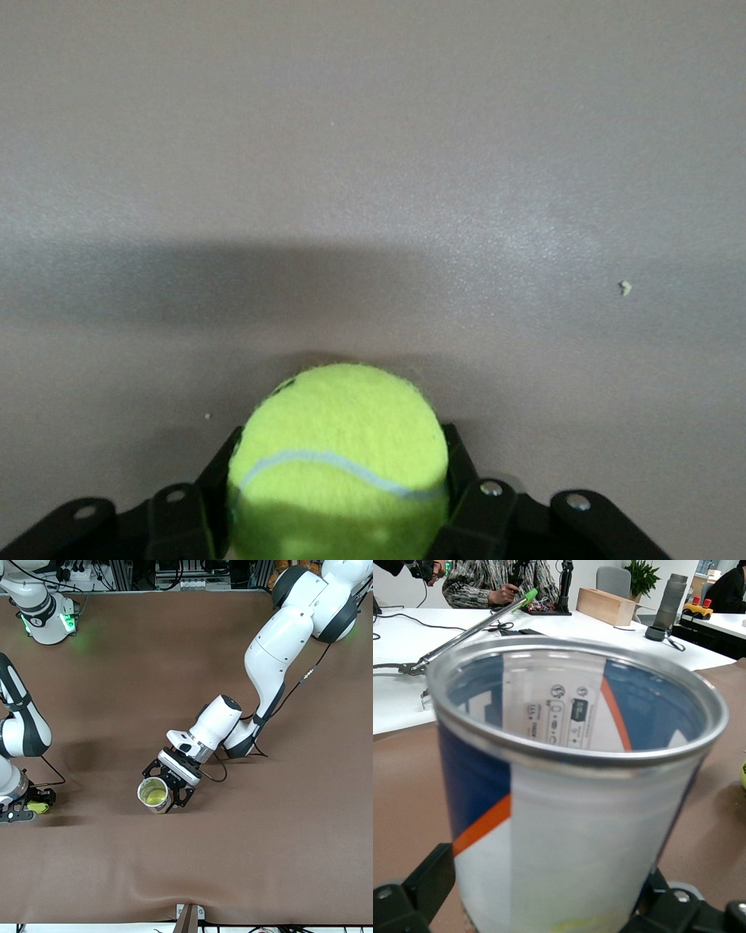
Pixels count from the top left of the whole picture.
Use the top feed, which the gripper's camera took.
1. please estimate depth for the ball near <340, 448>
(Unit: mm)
About 116 millimetres
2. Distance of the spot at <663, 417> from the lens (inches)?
About 6.6 inches
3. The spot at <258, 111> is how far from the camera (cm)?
About 15.9 centimetres
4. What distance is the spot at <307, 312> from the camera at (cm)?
About 16.3 centimetres
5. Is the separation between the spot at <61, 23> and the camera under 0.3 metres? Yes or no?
Yes
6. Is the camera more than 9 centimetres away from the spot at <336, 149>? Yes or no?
Yes
